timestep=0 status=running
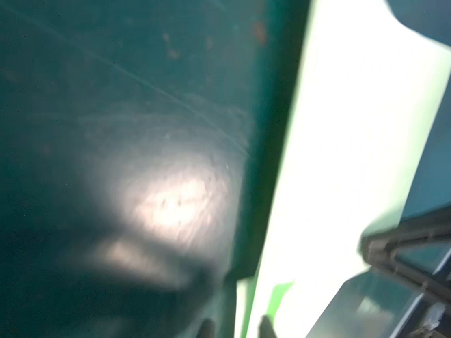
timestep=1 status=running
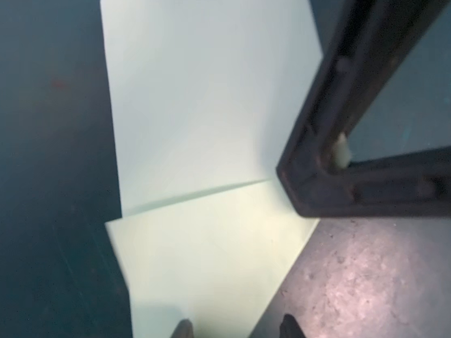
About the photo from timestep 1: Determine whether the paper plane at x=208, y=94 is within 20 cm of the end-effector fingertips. yep
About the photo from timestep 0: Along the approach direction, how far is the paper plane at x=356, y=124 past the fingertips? approximately 5.1 cm
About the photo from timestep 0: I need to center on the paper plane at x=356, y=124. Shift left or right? right
